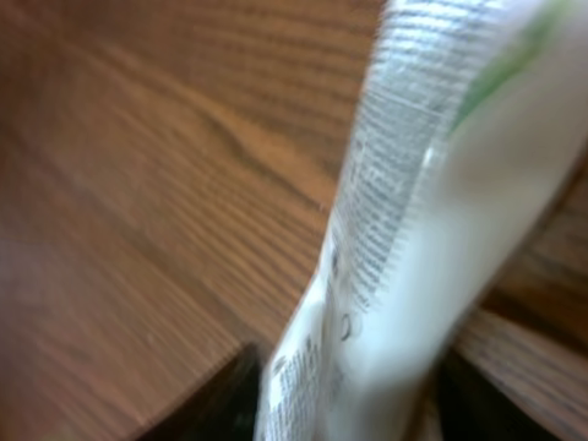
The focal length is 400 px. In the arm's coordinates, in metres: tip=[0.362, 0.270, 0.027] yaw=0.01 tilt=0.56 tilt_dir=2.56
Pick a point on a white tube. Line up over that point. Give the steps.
White tube: pixel (495, 75)
Spot straight below the gripper: (384, 328)
Error right in the picture ≈ 0.027 m
Error up in the picture ≈ 0.070 m
Picture right, in the arm's axes = (cos(yaw), sin(yaw)) = (cos(0.01), sin(0.01)) = (1.000, 0.010)
Picture up, in the arm's axes = (-sin(yaw), cos(yaw)) = (-0.010, 1.000)
Move = error right × picture right + error up × picture up = 0.027 × (1.000, 0.010) + 0.070 × (-0.010, 1.000) = (0.026, 0.070) m
New position = tip + move = (0.362, 0.270) + (0.026, 0.070) = (0.388, 0.340) m
Length of the move = √(0.026² + 0.070²) = 0.075 m
Lined up already (within 0.02 m)? 0.075 ≥ 0.02, so no
